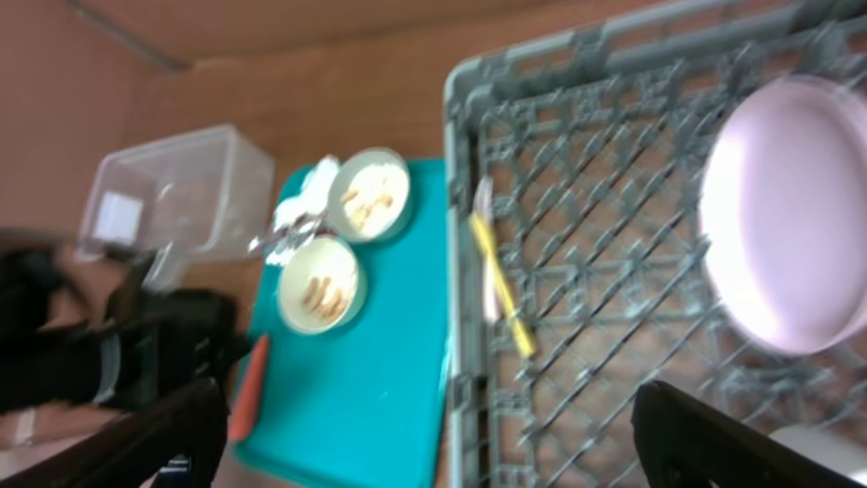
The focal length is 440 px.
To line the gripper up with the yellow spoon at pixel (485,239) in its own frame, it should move 6 centimetres to the right and 12 centimetres down.
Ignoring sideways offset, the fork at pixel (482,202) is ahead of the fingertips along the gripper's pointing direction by 39 centimetres.
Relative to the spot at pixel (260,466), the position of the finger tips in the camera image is higher.
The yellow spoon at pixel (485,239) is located 37 centimetres from the end effector's fingertips.
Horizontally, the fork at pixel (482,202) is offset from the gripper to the right.
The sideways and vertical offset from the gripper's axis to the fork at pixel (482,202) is 6 centimetres to the right and 9 centimetres down.
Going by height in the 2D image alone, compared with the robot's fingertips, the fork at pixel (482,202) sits higher.
